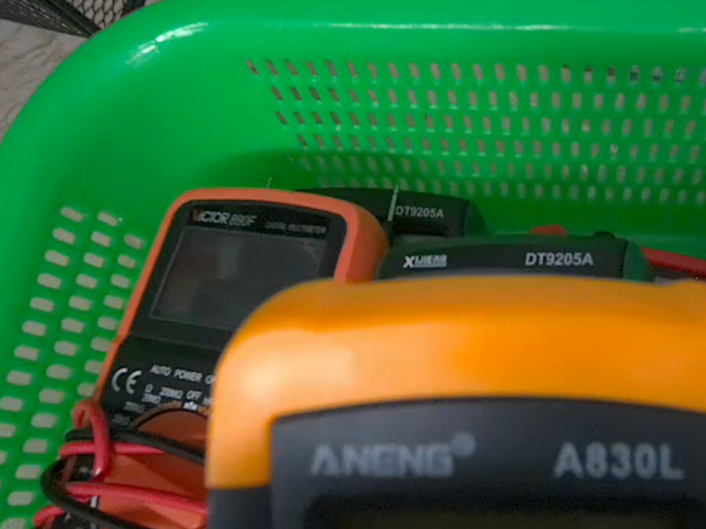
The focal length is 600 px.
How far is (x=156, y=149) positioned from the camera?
0.242 meters

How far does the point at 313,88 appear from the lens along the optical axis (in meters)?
0.227

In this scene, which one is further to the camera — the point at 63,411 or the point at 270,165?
the point at 270,165

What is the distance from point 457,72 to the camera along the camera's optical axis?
0.200 m

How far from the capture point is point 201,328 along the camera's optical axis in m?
0.212

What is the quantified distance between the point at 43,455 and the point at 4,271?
55mm

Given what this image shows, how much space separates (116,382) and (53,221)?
0.175 feet

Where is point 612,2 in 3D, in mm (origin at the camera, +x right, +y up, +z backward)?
(79, 75, -170)

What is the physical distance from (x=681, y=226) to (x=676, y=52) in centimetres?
9.0

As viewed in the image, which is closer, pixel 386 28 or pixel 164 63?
pixel 386 28

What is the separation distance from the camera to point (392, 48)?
20.1 centimetres

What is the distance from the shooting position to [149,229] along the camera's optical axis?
0.251 metres

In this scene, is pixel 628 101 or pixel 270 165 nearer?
pixel 628 101

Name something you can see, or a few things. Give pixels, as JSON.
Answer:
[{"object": "held meter", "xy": [504, 521]}]

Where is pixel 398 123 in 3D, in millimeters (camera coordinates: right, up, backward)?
(19, 50, -230)

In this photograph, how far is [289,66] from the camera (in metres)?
0.222

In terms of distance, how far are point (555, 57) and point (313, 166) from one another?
0.117m

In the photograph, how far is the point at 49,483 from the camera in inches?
7.93
